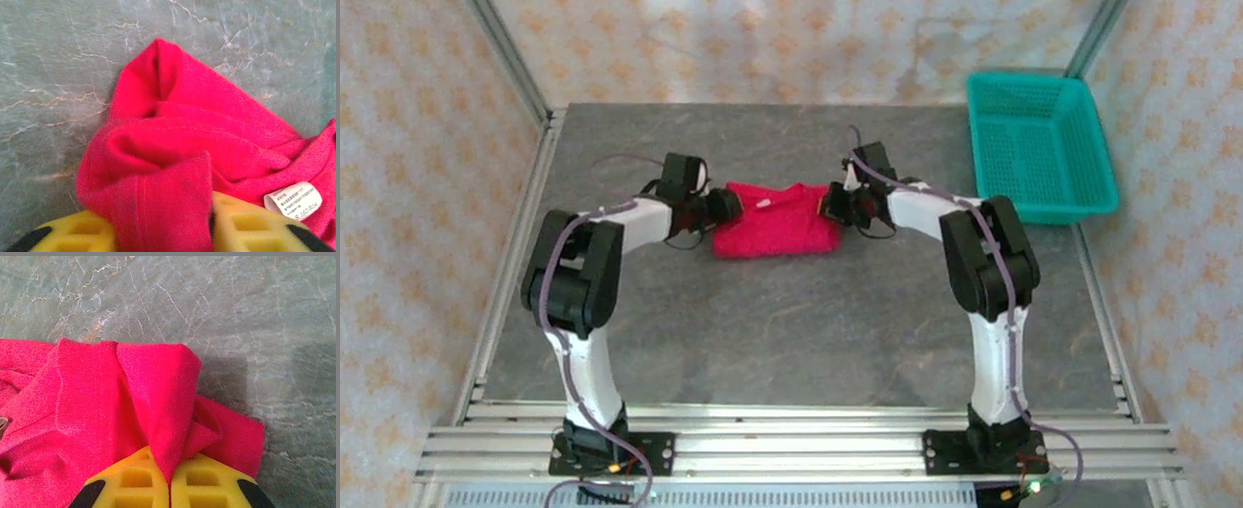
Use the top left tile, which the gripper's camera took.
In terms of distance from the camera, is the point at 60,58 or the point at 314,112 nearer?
the point at 60,58

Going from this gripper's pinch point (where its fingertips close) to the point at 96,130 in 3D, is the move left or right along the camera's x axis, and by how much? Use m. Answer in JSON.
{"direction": "left", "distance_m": 0.035}

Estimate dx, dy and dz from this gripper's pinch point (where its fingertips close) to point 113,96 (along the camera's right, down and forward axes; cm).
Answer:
(-2.8, -5.0, 1.2)

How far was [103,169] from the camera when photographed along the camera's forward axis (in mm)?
82

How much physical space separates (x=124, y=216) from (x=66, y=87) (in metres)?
0.065

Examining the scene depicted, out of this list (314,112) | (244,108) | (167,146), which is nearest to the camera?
(167,146)

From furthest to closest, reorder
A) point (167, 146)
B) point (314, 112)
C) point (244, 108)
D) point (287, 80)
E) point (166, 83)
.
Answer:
point (314, 112) > point (287, 80) > point (244, 108) > point (166, 83) > point (167, 146)

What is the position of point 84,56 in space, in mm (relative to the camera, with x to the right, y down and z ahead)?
(-39, -34, 99)

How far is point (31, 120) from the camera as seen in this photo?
0.286 ft

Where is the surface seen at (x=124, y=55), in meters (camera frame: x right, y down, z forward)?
(-0.022, -0.038, 0.110)

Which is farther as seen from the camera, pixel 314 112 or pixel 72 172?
pixel 314 112

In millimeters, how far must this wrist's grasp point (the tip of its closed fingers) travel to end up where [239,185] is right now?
43

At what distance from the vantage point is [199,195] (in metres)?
0.066

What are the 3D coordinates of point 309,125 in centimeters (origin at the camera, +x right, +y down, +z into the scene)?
(15.3, -0.1, 21.7)

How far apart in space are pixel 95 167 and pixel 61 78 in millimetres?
45

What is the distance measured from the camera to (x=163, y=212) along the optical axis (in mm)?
62

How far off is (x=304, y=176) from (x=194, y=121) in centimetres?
8.1

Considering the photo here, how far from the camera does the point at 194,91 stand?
4.66 inches

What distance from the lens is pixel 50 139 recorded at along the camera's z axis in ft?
0.298

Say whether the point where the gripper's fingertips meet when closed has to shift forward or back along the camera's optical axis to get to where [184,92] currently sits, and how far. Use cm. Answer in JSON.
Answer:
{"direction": "forward", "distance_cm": 2.1}

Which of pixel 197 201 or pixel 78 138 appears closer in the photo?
pixel 197 201

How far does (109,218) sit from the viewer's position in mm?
67

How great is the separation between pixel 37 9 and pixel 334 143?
0.203m

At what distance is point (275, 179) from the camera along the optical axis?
121mm

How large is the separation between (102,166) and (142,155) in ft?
0.054

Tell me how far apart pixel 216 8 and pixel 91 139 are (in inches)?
4.96

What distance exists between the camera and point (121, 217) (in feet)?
0.207
